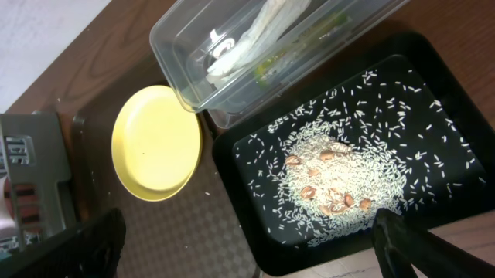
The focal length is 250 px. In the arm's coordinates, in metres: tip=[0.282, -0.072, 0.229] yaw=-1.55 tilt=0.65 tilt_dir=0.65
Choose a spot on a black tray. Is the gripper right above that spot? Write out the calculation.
Black tray: at (281, 259)
Spot straight below the gripper: (324, 181)
Gap right in the picture ≈ -0.054 m
Gap up in the picture ≈ -0.101 m
Picture right, in the arm's axes = (cos(yaw), sin(yaw)) = (cos(-1.55), sin(-1.55)) = (0.021, -1.000)
Picture up, in the arm's axes = (-sin(yaw), cos(yaw)) = (1.000, 0.021)
Move = gap right × picture right + gap up × picture up = -0.054 × (0.021, -1.000) + (-0.101) × (1.000, 0.021) = (-0.102, 0.052) m
Target = tip + move = (0.282, -0.072) + (-0.102, 0.052) = (0.180, -0.020) m
Length of the move = √((-0.102)² + 0.052²) = 0.114 m
Lined up (within 0.02 m)? 0.114 ≥ 0.02, so no
